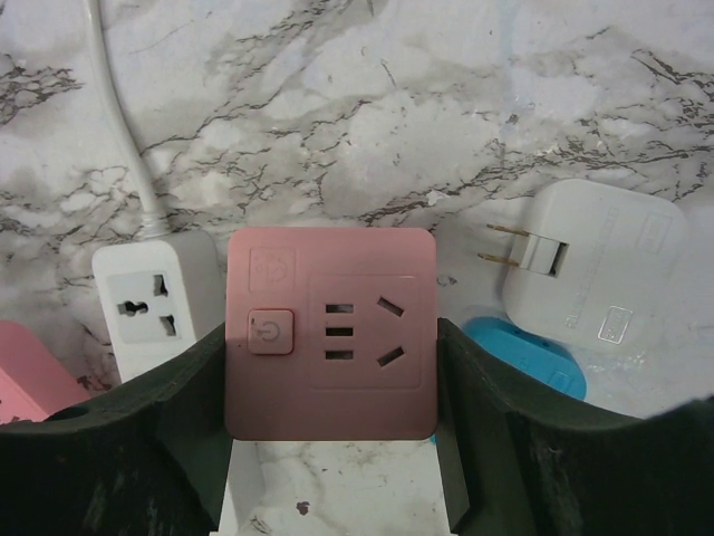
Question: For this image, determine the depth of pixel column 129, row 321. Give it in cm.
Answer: 20.9 cm

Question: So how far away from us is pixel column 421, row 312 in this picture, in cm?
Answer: 12.0 cm

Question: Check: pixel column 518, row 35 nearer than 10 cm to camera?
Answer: nope

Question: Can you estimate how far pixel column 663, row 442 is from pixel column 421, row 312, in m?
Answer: 0.079 m

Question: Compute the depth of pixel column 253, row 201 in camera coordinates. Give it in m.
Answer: 0.214 m

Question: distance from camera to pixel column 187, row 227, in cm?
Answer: 22.6 cm

